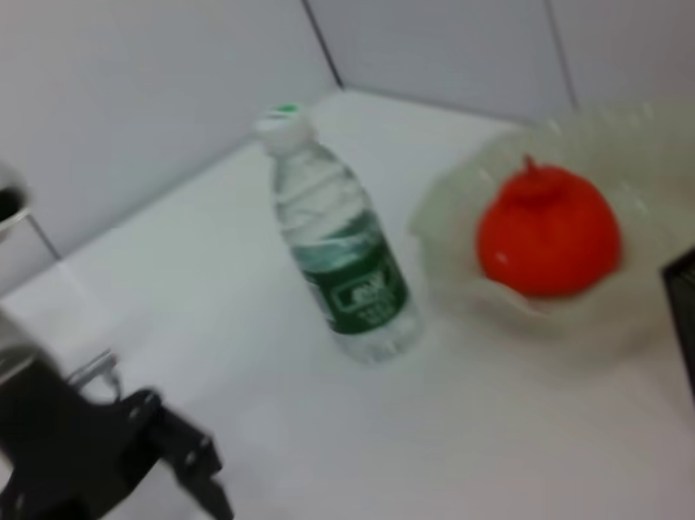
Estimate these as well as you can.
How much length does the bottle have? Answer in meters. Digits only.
0.183

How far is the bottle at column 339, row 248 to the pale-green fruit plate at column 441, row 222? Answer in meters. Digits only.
0.101

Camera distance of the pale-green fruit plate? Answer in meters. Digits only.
0.548

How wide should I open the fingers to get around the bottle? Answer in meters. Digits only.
0.060

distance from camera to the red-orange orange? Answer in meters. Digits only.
0.483

